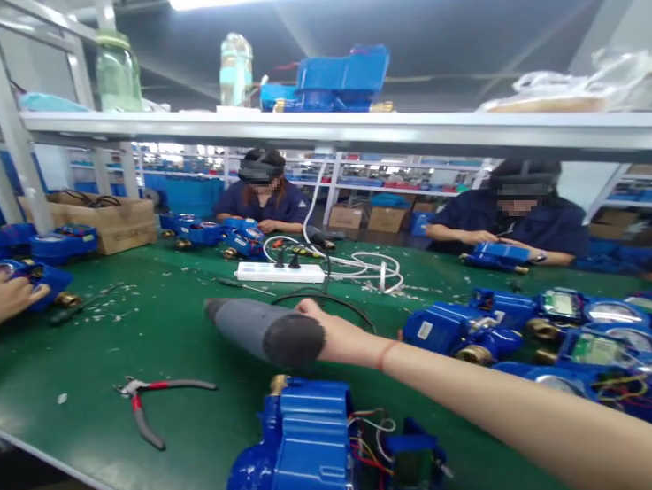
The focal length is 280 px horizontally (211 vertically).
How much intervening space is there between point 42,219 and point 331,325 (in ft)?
2.840

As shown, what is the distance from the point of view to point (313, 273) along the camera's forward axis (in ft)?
2.530

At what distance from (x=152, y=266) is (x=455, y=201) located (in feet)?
4.632

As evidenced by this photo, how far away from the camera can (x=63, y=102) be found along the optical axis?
22.10 inches

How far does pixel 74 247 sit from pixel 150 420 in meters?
0.667

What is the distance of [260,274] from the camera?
71.7 cm

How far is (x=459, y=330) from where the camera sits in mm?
473

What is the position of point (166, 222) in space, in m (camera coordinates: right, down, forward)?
(-0.610, -0.118, 0.998)

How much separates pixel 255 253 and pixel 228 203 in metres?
0.649

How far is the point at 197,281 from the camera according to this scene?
659mm

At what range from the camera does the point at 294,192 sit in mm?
1411

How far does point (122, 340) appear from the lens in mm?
395

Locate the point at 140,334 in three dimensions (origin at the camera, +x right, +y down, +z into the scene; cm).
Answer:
(-31.7, 20.4, 41.8)

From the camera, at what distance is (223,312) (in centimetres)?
34.6

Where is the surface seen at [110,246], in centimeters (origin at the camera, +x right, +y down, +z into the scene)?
(-65.3, 0.5, 75.4)

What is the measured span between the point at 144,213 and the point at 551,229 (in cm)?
146.1

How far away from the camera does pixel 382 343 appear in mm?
300
